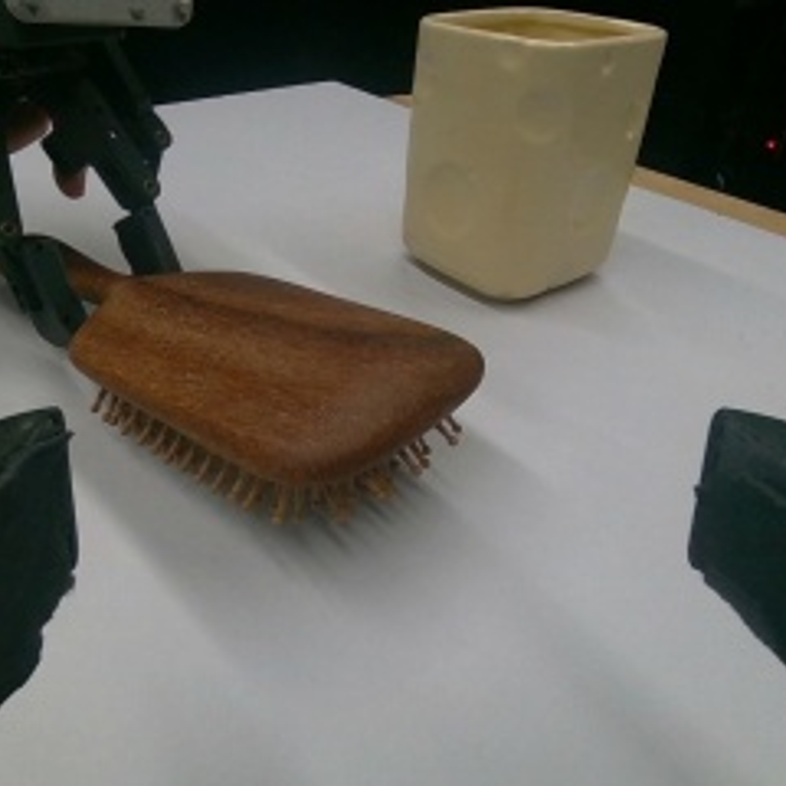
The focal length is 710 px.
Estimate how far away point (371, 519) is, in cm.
21.5
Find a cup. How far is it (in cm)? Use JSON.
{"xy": [535, 73], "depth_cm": 26.3}
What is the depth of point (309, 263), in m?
0.356
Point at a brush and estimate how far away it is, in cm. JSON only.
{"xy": [283, 388], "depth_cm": 18.3}
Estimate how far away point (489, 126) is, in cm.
28.4
